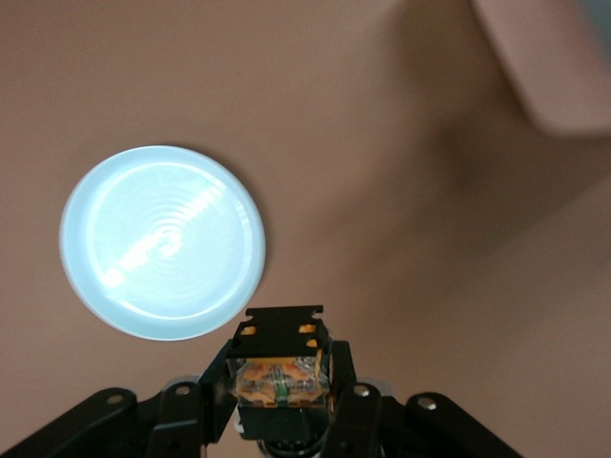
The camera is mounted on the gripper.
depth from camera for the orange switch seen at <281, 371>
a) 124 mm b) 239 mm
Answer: a
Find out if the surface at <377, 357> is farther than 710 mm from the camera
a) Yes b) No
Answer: b
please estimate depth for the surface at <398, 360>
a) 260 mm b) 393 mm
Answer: b
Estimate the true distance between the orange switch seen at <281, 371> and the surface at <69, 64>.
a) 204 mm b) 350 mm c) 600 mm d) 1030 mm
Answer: b
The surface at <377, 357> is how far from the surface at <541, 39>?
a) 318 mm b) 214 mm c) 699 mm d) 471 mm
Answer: a
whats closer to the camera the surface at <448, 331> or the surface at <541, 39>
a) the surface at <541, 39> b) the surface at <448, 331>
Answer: a
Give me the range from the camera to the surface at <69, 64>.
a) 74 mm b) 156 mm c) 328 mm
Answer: c
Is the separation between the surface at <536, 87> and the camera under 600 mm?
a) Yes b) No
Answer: a
